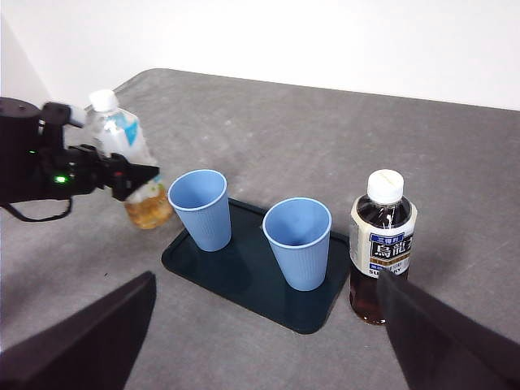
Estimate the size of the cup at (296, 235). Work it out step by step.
Actual size ≈ 12.2 cm
Endpoints: (296, 197), (296, 289)
Size in the image = 289 − 197 = 92 px
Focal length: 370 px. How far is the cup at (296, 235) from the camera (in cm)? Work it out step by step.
Depth = focal length × actual size / size in the image = 370 × 12.2 / 92 = 49.1 cm
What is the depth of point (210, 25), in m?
0.912
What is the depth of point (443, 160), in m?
0.638
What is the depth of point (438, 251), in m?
0.509
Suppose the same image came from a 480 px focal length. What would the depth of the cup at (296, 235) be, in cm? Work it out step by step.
Depth = focal length × actual size / size in the image = 480 × 12.2 / 92 = 63.7 cm
